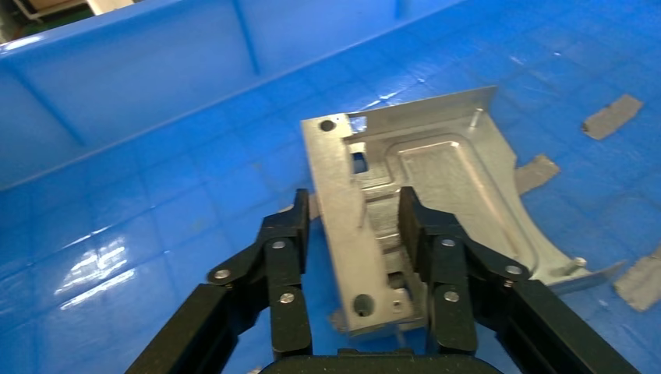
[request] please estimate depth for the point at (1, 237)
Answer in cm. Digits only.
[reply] 26.3
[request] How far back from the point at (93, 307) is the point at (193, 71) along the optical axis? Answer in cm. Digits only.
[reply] 7.2
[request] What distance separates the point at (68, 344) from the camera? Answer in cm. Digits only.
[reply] 21.1
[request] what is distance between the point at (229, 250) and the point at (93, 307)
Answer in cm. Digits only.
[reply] 9.5
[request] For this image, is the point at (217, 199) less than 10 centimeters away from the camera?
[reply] no
